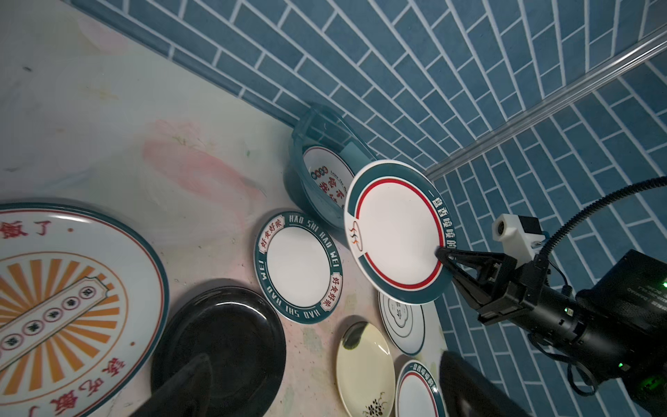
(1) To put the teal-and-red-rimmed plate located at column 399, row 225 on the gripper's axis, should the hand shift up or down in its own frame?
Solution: down
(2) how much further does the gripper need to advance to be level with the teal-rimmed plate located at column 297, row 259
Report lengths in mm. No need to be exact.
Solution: 282
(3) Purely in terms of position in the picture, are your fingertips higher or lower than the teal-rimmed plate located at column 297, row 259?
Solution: Lower.
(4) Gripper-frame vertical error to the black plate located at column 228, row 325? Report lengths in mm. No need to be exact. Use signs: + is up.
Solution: -141
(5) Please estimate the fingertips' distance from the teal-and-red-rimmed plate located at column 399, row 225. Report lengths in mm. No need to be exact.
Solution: 248
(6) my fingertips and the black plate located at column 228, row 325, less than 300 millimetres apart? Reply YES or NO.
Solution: YES.
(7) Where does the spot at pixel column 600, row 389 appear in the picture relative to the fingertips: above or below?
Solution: Below.
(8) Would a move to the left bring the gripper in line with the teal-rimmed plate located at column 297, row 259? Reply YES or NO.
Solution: YES.
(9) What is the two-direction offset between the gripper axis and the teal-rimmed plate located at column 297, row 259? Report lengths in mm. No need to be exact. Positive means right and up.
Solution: [-44, -142]
